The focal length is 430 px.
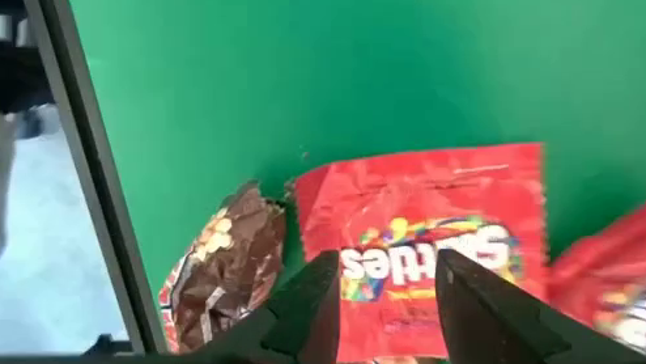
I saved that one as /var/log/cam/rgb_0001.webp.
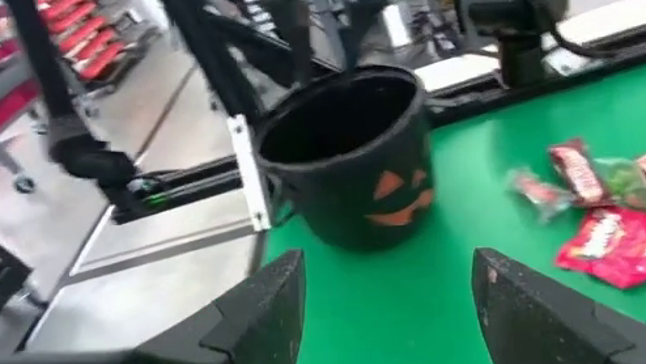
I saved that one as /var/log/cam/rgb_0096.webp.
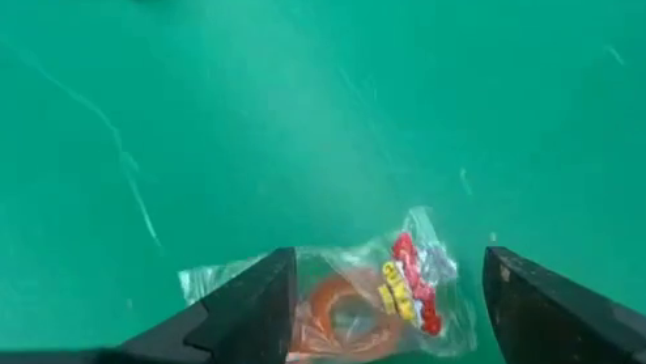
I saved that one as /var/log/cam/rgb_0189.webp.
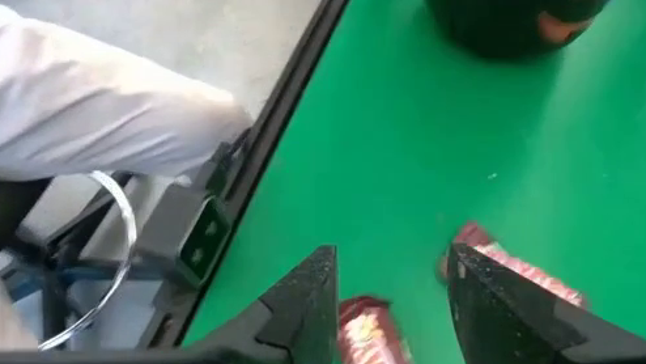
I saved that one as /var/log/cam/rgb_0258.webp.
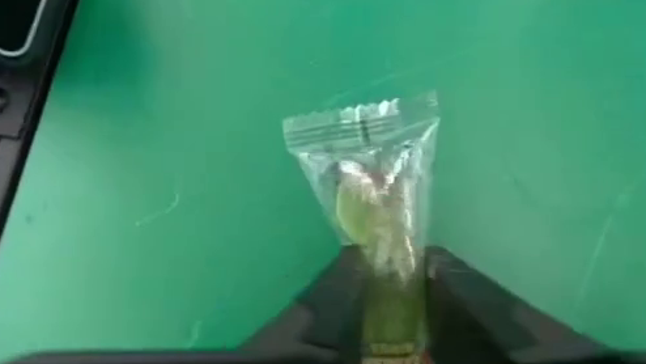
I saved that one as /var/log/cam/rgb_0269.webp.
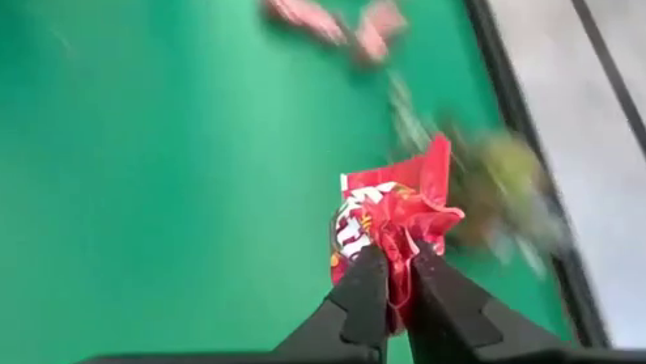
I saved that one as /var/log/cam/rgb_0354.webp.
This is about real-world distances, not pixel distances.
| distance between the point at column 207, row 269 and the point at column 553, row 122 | 155 centimeters |
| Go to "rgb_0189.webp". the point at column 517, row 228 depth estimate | 12 centimeters |
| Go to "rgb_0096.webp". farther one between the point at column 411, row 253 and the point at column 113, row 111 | The point at column 113, row 111 |
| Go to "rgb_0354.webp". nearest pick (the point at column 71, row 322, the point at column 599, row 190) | The point at column 71, row 322 |
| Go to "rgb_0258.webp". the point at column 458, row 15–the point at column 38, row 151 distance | 56 centimeters |
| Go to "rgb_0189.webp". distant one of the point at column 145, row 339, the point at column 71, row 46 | The point at column 71, row 46 |
